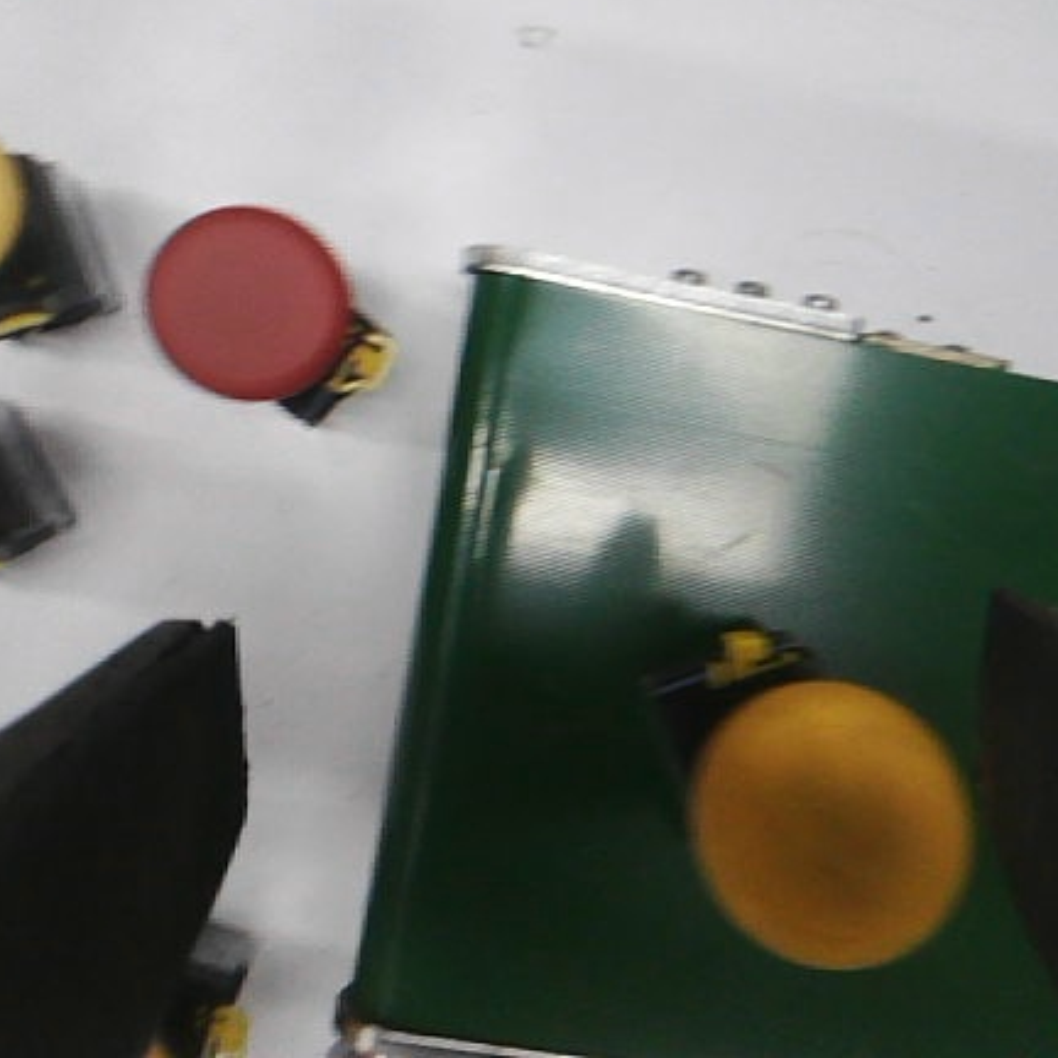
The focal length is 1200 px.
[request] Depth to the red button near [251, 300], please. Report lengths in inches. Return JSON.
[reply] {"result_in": 9.0}
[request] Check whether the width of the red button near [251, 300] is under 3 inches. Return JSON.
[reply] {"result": true}
